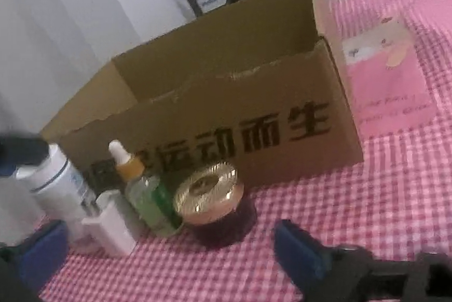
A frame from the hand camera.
Which side of the white jar at (60,188) would I tap, left or right as seen in the image, to move it closer to the gold-lidded jar at (216,200)?
Answer: left
Does hugging the right side of the frame give less or more clearance from the white jar at (60,188) than hugging the left side?
Answer: more
